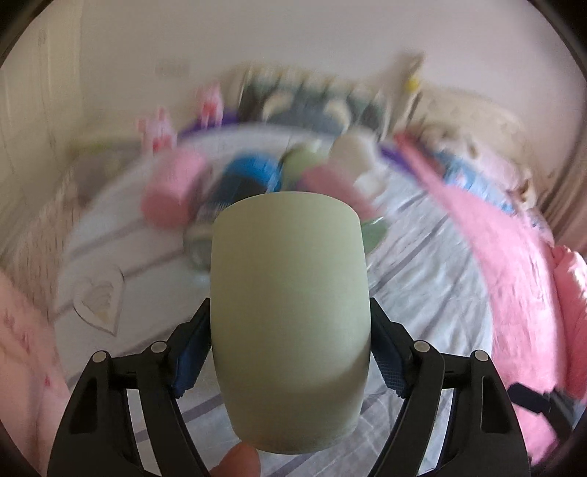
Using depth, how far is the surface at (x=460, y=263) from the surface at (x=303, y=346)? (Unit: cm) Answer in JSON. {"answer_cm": 28.6}
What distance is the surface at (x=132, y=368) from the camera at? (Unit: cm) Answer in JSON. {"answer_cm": 6.1}
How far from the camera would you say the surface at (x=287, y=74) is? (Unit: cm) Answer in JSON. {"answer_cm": 83.9}
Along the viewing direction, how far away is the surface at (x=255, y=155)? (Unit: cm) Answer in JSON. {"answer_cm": 21.2}
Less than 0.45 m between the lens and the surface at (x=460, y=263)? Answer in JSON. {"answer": true}
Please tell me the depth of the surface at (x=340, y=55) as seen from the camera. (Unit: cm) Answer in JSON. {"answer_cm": 82.1}
